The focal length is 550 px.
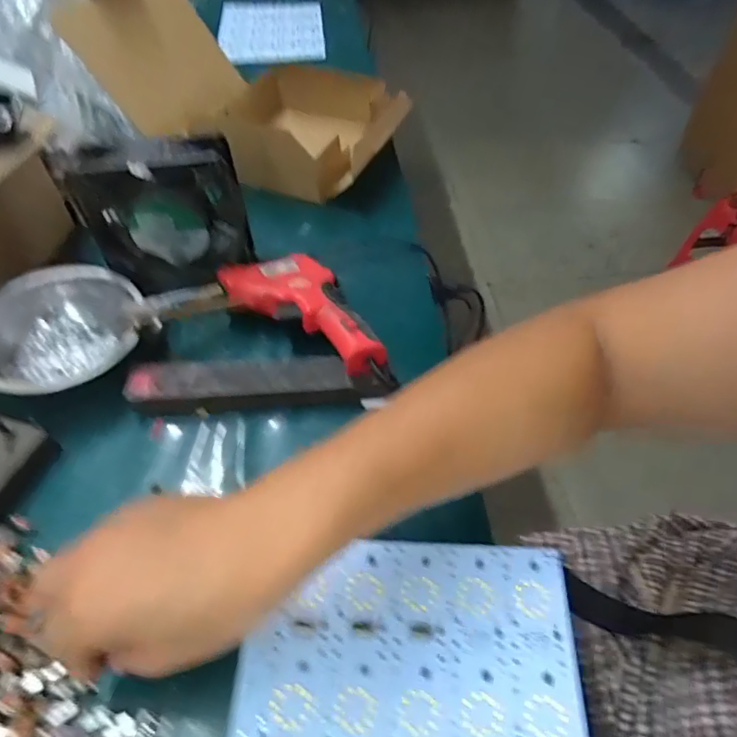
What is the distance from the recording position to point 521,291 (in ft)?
5.204

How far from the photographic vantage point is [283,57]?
88.2 cm

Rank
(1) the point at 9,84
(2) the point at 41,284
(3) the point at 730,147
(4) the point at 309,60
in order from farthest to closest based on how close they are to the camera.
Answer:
(3) the point at 730,147 → (4) the point at 309,60 → (1) the point at 9,84 → (2) the point at 41,284

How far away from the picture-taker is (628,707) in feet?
1.131

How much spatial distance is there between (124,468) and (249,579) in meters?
0.195

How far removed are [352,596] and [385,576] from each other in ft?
0.074

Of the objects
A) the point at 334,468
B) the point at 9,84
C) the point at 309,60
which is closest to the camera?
the point at 334,468

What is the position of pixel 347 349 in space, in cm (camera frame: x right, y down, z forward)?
(-1.4, -1.3, 41.1)

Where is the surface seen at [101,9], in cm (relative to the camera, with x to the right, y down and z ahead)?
(-27.8, -37.6, 61.9)

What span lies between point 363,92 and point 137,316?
43.0 centimetres

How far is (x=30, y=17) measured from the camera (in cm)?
66.6

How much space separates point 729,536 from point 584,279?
1293 mm

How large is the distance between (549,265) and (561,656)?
1.457 m

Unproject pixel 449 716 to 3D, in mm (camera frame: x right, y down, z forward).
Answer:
(41, 176, 270)

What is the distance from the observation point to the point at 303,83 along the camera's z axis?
0.703 m

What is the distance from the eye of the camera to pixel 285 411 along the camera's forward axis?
1.375 ft

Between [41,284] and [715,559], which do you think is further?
[41,284]

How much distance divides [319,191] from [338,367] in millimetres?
249

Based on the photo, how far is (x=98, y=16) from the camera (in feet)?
2.032

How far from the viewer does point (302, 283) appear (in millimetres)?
465

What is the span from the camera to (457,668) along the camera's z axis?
0.284 meters

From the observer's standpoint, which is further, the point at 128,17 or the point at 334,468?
the point at 128,17

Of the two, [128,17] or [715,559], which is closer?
[715,559]
